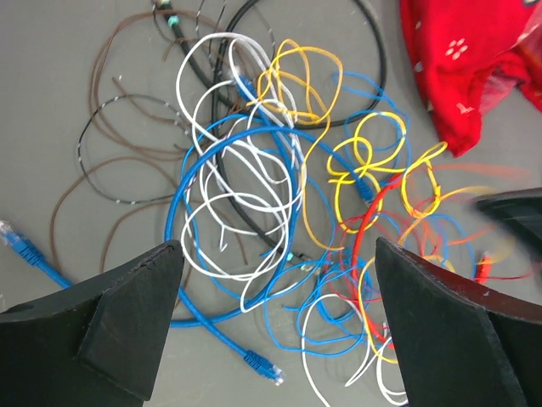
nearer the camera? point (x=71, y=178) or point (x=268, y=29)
point (x=71, y=178)

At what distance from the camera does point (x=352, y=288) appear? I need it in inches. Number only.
14

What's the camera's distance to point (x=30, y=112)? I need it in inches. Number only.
11

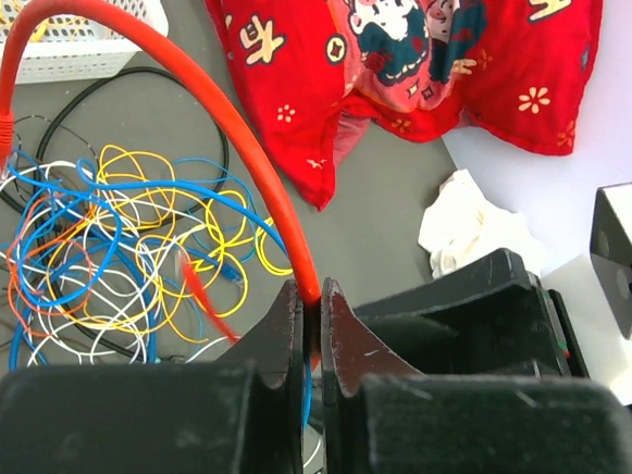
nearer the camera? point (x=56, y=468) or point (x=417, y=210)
point (x=56, y=468)

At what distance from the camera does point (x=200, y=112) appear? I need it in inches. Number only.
22

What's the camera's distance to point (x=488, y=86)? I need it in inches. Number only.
26

